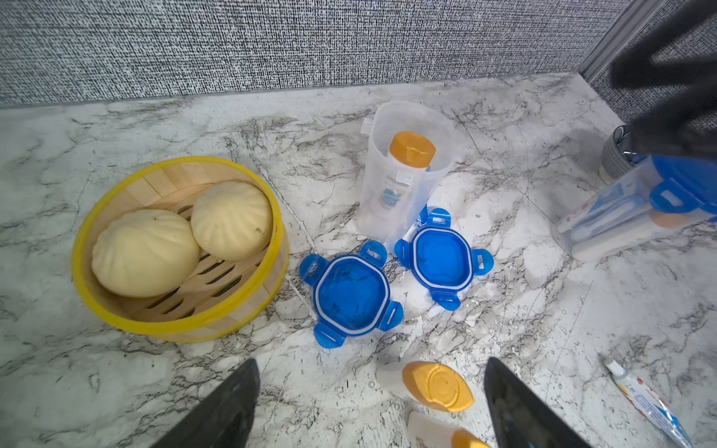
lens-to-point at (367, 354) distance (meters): 0.257
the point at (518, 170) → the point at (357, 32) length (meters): 0.339
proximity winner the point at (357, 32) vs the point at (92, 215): point at (92, 215)
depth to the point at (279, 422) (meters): 0.222
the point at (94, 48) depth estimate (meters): 0.329
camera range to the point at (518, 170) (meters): 0.412
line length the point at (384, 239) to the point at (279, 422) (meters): 0.198
